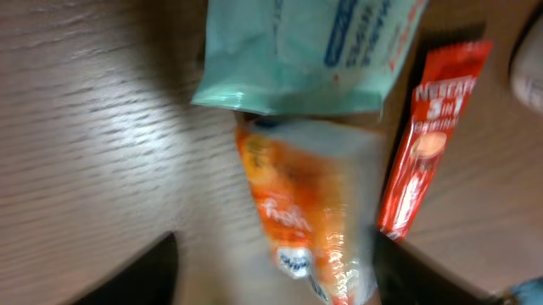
What's the distance from my viewpoint to pixel (435, 186)? Measure in cm. -> 18.9 centimeters
Find the distance between pixel (188, 34) and the camera. Measure in cm. -> 9.3 centimeters
Guess how far pixel (333, 80) is from the lens. Measure in cm. -> 9.2 centimeters
What is the depth value of pixel (489, 53)? Measure in cm. -> 13.0 centimeters
Please report the distance between the lens and pixel (160, 65). Measure in cm. -> 9.7 centimeters
From where this photo was taken, how far away is pixel (248, 40)? Measure in cm. -> 8.3 centimeters
How far is pixel (472, 206) from where the picture was taken? Measure in cm. -> 22.0 centimeters
What's the as-the-crow-flies distance from pixel (435, 186) to pixel (333, 80)? Measure in cm. -> 14.3 centimeters
